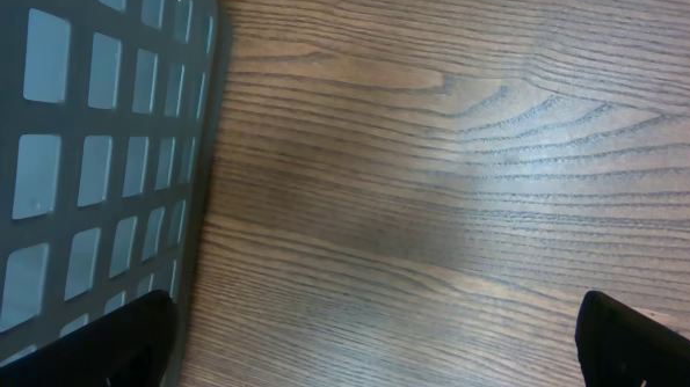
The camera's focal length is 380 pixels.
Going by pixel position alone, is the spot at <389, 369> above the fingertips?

No

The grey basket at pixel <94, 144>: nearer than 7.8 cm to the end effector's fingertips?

No

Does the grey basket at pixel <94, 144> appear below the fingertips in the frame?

No

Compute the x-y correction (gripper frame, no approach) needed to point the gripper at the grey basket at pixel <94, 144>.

Left: 10.3 cm, then up: 2.3 cm

